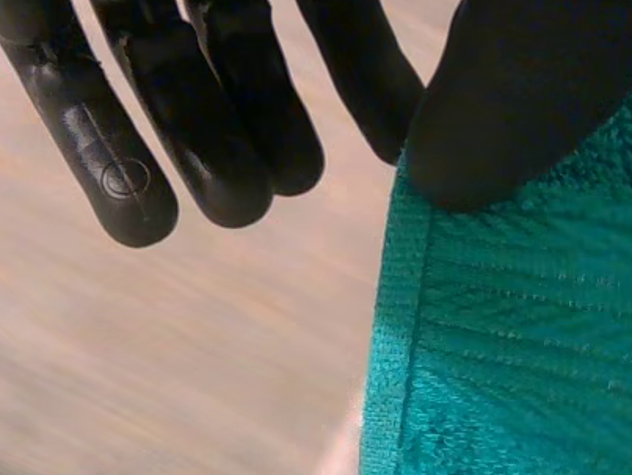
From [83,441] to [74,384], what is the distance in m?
0.06

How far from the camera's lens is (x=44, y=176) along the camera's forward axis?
55.0 centimetres

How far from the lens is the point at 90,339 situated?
1.907 ft

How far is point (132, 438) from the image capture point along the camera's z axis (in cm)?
60.5

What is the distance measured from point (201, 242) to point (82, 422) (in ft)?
0.69

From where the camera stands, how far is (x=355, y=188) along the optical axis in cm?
62.7

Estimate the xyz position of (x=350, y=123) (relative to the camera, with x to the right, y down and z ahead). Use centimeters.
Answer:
(3.4, -11.5, 61.6)

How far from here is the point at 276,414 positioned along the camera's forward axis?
64.0 centimetres

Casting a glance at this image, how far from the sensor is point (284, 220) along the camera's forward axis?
0.61 m

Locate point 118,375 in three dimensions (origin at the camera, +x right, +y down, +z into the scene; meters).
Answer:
(-0.192, 0.134, 0.593)

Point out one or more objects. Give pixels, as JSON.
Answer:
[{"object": "green towel", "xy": [595, 380]}]

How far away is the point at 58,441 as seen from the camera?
1.926 ft

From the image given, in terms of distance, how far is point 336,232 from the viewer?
0.63 meters

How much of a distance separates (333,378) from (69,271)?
0.28 meters

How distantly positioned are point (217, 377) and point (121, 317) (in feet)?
0.37
